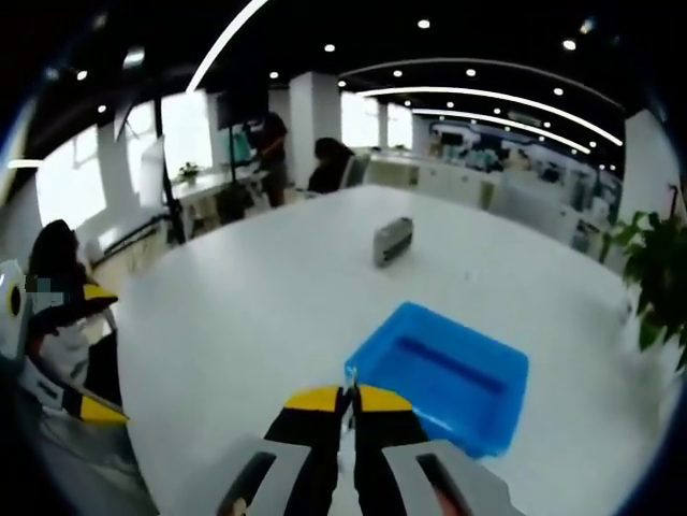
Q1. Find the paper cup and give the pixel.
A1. no paper cup visible

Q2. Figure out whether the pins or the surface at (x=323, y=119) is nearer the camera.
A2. no pins visible

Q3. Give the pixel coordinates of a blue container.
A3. (x=442, y=378)

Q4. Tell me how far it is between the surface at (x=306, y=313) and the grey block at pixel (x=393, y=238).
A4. about 8.4 inches

